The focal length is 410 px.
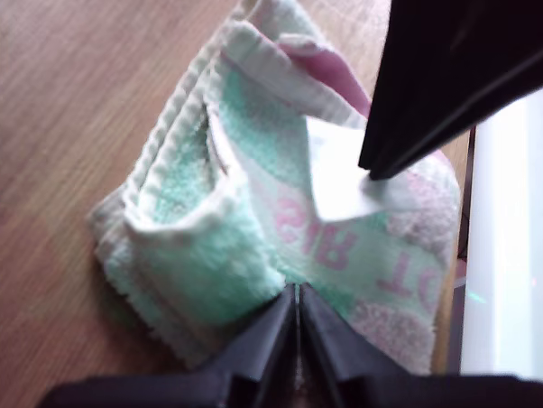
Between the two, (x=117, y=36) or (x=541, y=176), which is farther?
(x=541, y=176)

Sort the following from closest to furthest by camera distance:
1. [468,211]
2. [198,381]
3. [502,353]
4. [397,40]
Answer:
[198,381], [397,40], [502,353], [468,211]

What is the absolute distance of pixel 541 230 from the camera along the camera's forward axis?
25.9 centimetres

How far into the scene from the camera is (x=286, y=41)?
5.46 inches

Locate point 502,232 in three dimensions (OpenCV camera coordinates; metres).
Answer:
(0.137, 0.017, 0.239)

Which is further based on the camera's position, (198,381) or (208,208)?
(208,208)

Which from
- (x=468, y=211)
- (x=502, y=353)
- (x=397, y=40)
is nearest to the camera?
(x=397, y=40)

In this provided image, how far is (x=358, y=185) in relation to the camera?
139mm

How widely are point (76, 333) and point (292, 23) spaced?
0.120 metres

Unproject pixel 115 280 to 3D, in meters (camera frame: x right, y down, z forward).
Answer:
(-0.044, 0.021, 0.116)

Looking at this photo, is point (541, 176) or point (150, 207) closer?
point (150, 207)

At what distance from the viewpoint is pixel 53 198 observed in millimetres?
130

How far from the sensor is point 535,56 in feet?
0.264

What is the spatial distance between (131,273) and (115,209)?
19 mm

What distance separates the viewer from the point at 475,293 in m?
0.214

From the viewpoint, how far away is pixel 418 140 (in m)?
0.105

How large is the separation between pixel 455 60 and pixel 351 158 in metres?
0.057

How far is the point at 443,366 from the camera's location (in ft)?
0.582

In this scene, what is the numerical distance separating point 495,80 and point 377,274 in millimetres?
69

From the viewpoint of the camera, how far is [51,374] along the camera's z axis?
0.113 metres

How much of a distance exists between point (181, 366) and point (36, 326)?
0.139ft

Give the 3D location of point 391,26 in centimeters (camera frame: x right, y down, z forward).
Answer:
(3.0, -4.4, 10.2)
